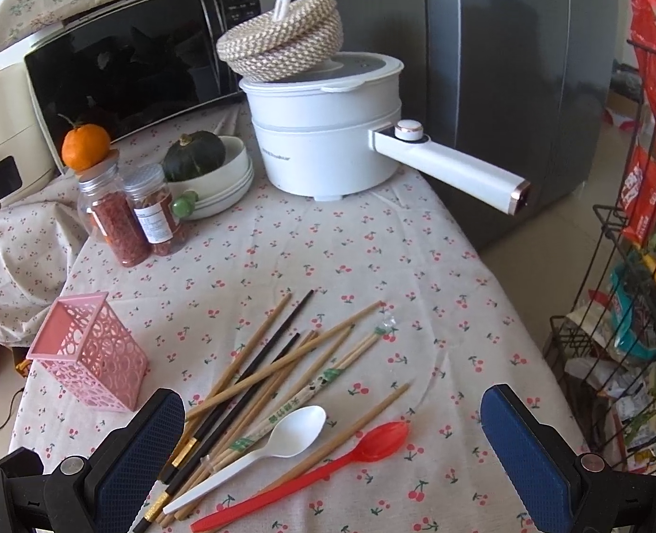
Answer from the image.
Which one's nearer, the spot at 115,192 or the spot at 564,437?
(a) the spot at 564,437
(b) the spot at 115,192

a

depth from camera for the spot at 311,24
(a) 215 mm
(b) 352 mm

b

Find out if the spot at 543,159 is farther than 400 mm from the camera
(a) No
(b) Yes

b

Along the viewing direction, how far away is the spot at 260,416?
(a) 284 mm
(b) 862 mm
(c) 1502 mm
(d) 495 mm

a

